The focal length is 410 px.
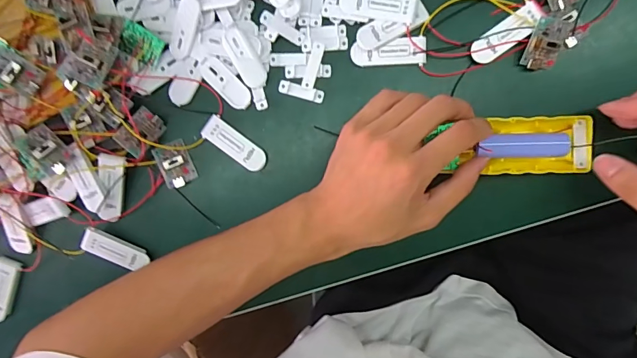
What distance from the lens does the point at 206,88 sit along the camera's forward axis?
13.06 inches

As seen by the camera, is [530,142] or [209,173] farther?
[209,173]

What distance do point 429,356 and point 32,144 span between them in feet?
1.301

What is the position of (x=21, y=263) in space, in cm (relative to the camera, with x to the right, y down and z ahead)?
(-26.0, 7.4, 35.0)

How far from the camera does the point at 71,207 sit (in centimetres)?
33.2

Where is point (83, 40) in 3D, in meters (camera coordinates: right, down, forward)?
(-0.175, -0.104, 0.302)

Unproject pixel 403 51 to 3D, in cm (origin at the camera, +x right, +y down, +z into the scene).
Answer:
(6.6, -9.9, 31.7)

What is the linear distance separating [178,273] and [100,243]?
0.310ft

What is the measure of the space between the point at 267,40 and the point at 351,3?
71 mm

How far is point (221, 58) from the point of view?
32.4cm

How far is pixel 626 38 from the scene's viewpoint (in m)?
0.308

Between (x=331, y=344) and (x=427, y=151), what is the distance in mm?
250

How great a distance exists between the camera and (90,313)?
11.81 inches

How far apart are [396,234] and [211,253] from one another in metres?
0.135

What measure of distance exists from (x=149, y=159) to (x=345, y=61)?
17.8 cm

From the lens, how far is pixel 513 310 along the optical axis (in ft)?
1.416

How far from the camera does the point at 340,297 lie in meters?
0.484

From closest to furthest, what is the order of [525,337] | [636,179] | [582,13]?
[636,179] → [582,13] → [525,337]

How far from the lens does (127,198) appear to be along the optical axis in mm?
344

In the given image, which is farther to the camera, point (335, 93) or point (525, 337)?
point (525, 337)

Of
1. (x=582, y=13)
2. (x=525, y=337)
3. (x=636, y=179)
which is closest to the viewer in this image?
(x=636, y=179)

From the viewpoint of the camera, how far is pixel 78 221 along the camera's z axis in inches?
13.53
